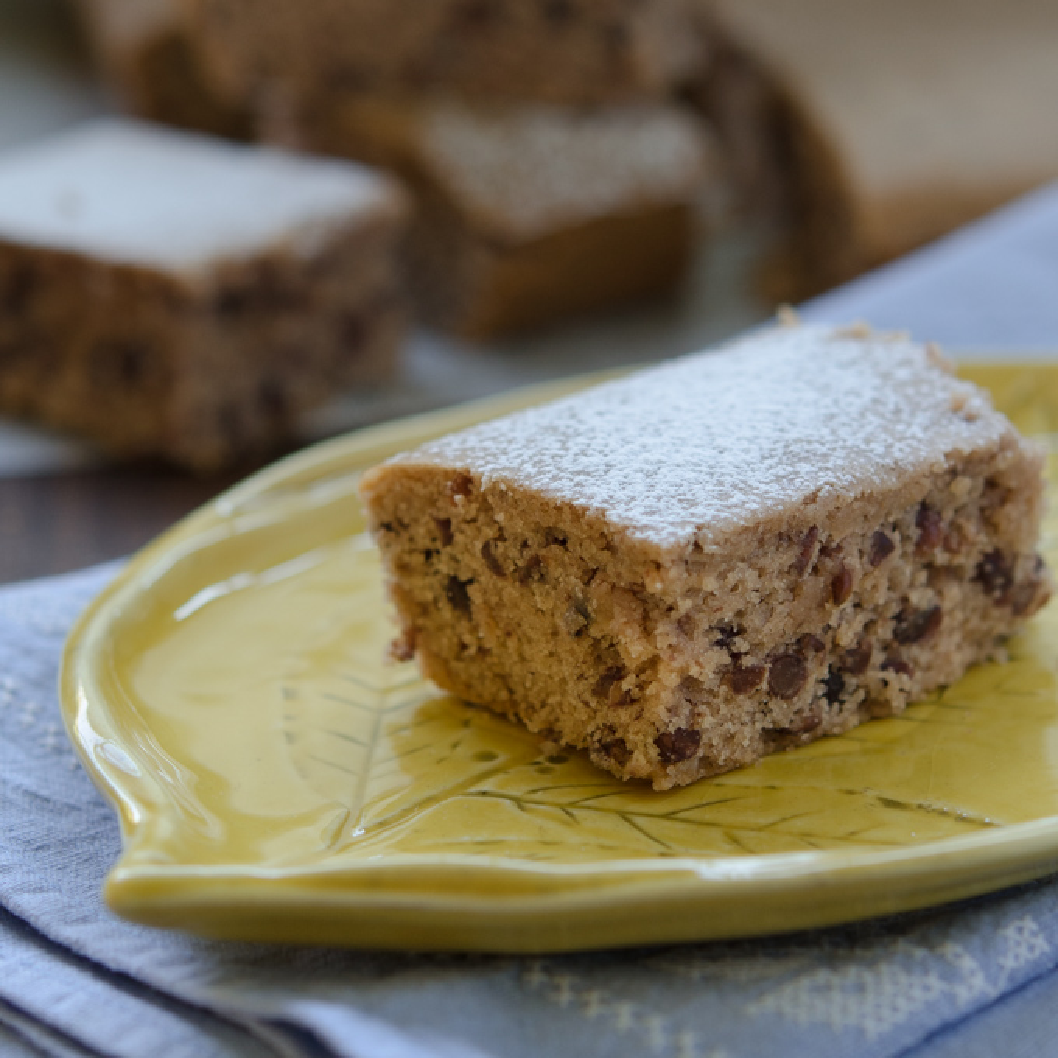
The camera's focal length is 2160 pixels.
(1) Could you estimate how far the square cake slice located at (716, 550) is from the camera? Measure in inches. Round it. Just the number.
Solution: 8
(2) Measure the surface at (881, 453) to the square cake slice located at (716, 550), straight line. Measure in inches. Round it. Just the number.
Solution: 1
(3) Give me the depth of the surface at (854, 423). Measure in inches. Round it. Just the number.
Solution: 9
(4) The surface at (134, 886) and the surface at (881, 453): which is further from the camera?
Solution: surface at (881, 453)
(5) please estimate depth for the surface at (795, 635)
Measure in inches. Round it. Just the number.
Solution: 9
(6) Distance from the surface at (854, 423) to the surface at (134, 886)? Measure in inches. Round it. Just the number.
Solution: 4
